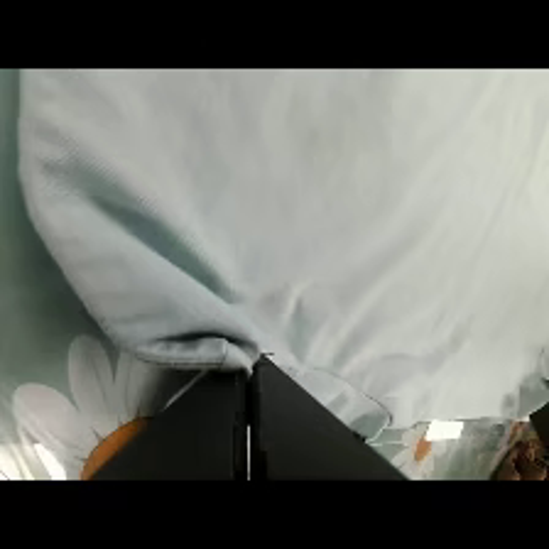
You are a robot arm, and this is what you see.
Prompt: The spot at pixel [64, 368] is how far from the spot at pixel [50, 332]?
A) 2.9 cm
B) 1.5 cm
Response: B)

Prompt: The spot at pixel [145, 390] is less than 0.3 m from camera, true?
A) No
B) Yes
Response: B)

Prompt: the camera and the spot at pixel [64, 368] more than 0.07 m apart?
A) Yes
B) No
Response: A)

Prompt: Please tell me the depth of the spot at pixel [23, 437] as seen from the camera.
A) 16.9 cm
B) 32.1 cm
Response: A)

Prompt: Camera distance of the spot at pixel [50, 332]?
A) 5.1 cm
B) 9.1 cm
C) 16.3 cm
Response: C)

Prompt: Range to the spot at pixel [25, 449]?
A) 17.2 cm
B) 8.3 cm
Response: A)

